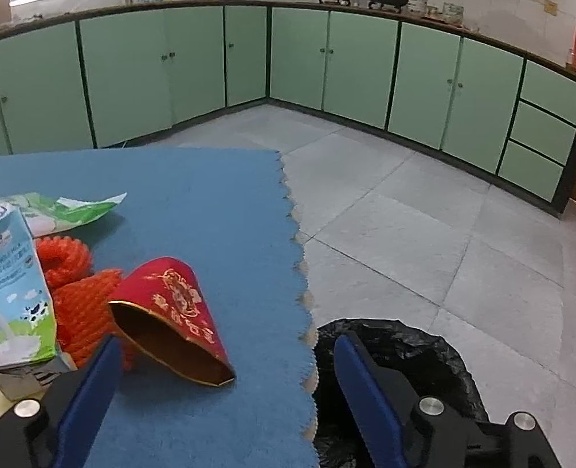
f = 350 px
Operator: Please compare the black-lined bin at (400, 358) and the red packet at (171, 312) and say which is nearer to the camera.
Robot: The red packet.
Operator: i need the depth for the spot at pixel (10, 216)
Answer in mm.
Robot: Approximately 192 mm.
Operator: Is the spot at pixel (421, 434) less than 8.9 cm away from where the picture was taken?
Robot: Yes.
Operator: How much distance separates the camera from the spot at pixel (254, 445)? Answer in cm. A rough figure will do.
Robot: Approximately 18 cm.
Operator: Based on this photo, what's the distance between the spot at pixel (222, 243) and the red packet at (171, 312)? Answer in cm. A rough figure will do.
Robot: Approximately 14 cm.
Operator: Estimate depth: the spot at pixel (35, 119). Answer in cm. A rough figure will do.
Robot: Approximately 122 cm.
